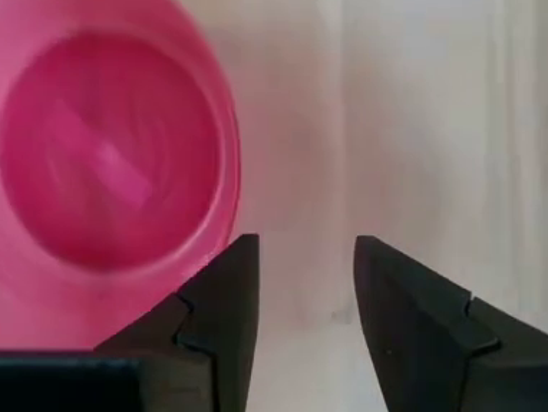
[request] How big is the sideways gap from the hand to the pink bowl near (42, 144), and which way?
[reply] Something like 9.6 cm left.
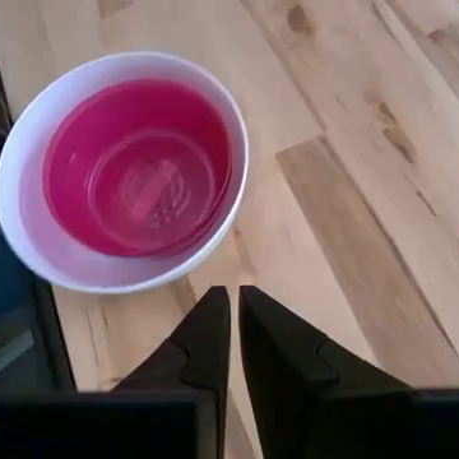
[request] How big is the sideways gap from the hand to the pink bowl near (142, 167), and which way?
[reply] Something like 5.2 cm left.
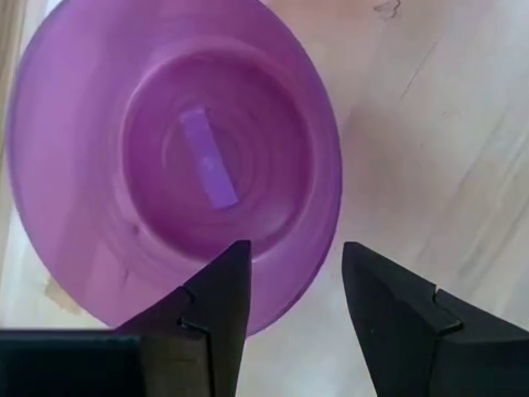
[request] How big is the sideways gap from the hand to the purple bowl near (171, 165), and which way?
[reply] Something like 5.2 cm left.
